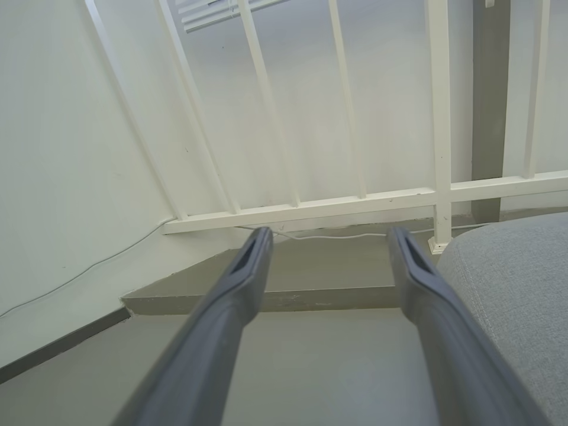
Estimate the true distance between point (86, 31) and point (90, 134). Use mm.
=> 259
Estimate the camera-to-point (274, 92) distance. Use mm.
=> 942
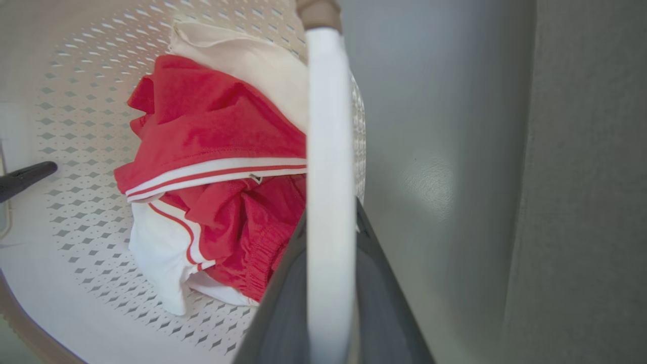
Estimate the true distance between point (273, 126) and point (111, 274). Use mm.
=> 185
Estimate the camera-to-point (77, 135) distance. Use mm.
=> 209
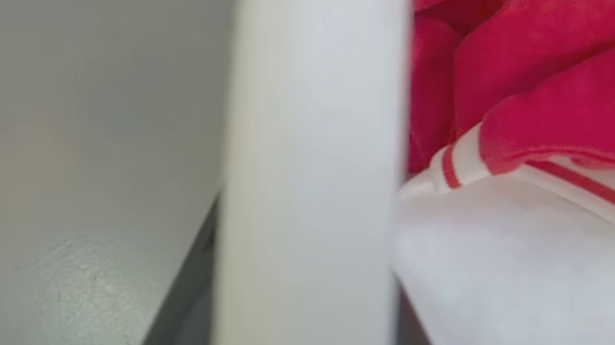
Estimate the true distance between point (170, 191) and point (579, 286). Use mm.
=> 148
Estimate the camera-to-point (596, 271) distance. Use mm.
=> 147
